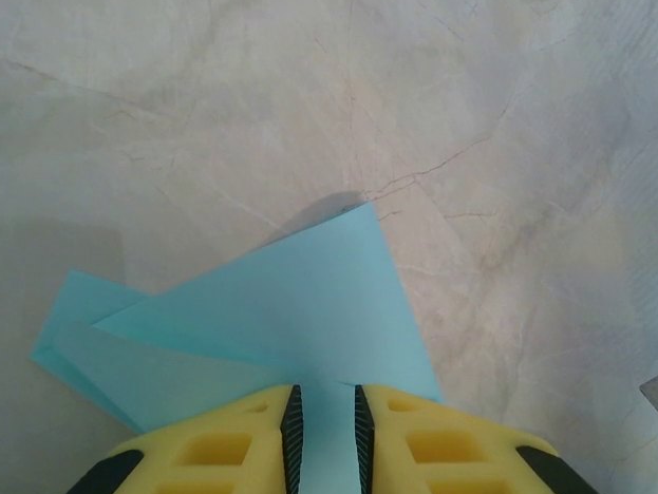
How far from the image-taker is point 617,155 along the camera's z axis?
0.679 ft

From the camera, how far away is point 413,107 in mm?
126

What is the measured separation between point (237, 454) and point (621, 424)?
199mm

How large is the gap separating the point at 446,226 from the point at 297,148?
5.6 centimetres

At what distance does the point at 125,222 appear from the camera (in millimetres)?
79

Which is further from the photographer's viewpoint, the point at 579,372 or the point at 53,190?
the point at 579,372

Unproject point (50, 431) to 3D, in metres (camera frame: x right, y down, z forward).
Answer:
(-0.048, 0.032, 0.070)

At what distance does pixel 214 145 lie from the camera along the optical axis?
3.53 inches

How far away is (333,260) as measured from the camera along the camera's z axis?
0.105 metres

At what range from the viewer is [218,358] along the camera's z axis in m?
0.087

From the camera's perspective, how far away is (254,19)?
0.097m

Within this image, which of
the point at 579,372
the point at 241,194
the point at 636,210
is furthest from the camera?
the point at 636,210

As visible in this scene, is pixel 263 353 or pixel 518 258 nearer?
pixel 263 353

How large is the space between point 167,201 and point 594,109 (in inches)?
7.93

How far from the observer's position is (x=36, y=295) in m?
0.070

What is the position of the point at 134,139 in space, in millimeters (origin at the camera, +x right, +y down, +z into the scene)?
(-38, -21, 80)

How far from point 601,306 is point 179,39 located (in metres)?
0.198

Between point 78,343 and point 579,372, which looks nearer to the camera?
point 78,343

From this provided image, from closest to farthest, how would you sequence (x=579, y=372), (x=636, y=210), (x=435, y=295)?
(x=435, y=295) < (x=579, y=372) < (x=636, y=210)

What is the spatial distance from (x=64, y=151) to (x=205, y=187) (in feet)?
0.086

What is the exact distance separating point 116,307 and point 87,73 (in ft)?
0.145

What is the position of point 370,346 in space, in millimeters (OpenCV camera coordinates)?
(11, 27, 111)

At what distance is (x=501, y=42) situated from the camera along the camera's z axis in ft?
0.508
